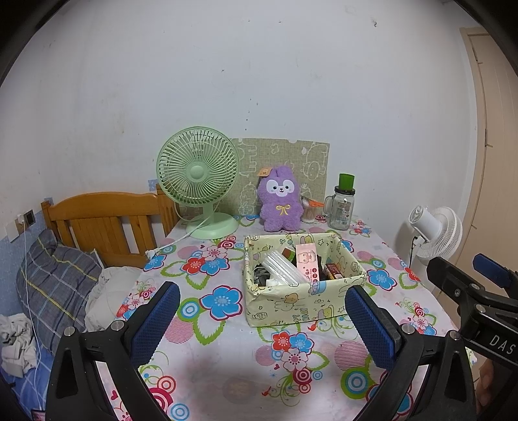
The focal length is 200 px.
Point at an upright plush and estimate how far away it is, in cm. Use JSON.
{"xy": [281, 203], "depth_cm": 61.7}
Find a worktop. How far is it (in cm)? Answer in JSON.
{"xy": [233, 372], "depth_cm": 23.0}
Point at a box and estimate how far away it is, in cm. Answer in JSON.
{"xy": [304, 303], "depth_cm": 28.3}
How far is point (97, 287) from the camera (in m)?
0.55
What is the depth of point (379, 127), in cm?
62.4
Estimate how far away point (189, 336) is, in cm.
28.5
